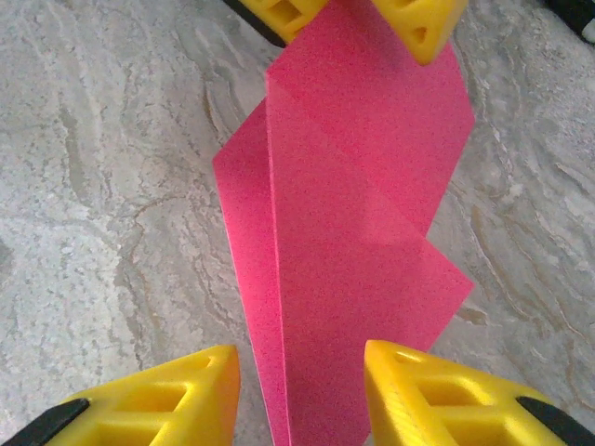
What is the distance between the camera and the spot at pixel (194, 110)?
0.161 metres
the camera and the spot at pixel (550, 304) more than 0.073 metres apart? (Y/N)
Y
What distance separates the spot at pixel (559, 170) from the camera?
0.185 metres
Range to the spot at pixel (212, 98)?
0.165 metres
How much distance separates the camera from the spot at pixel (143, 154)?
0.148 metres
